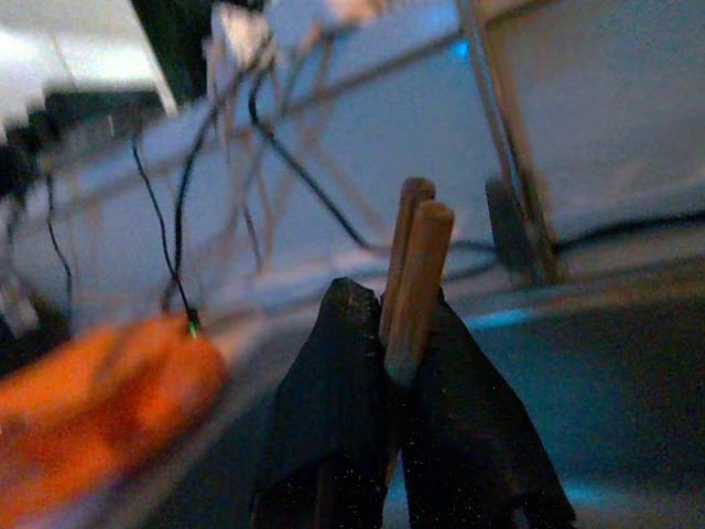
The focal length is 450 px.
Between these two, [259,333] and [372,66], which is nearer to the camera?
[372,66]

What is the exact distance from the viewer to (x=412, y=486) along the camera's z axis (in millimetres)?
64

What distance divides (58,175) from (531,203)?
52.6cm

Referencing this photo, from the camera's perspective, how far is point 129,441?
343 millimetres

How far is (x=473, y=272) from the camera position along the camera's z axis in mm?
394

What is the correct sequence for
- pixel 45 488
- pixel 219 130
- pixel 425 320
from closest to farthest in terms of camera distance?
pixel 425 320, pixel 45 488, pixel 219 130

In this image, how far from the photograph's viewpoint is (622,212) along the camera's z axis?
35.5cm

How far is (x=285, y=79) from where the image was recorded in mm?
380

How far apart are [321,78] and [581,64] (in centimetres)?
20.4

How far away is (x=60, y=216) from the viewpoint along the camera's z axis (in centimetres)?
55.9

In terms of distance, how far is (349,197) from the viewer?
0.417 meters

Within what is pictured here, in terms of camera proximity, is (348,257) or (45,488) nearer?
(45,488)

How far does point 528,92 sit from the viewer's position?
33.7cm

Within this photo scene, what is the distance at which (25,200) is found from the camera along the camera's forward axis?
566mm

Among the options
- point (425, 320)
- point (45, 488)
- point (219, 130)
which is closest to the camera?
point (425, 320)

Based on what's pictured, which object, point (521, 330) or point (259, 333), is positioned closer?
point (521, 330)

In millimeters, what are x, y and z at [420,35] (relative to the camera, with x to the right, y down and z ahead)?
(56, -179, 338)

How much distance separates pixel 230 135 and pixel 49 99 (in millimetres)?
330

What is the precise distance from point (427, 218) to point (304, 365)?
1.15 inches

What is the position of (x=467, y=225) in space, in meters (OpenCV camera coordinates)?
(0.106, -0.035, 0.392)

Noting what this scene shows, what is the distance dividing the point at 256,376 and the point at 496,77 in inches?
12.34

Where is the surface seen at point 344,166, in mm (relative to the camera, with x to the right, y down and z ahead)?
(-4, -90, 405)

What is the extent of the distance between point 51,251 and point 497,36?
60.5 centimetres
